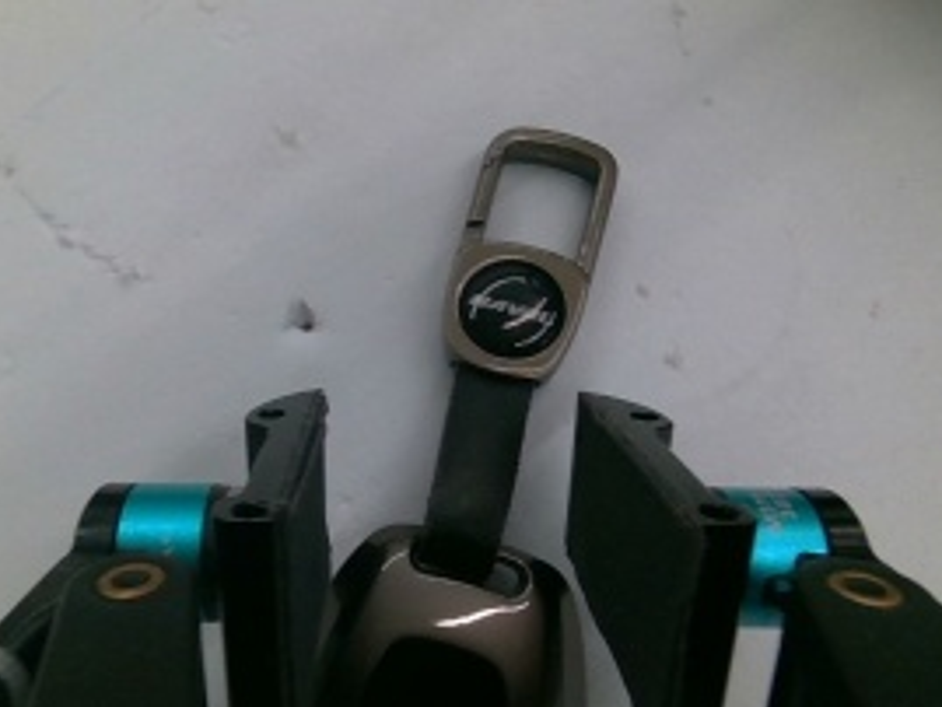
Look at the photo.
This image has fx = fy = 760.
Question: How wide is the metal key tag @ x=520, y=288 from the gripper's point of view, in inches? Answer in a sentence.
Answer: My estimate is 0.8 inches.

Question: Let me know the depth of the metal key tag @ x=520, y=288. In inches, please. Tell me briefly.
Answer: Estimated at 4.5 inches.

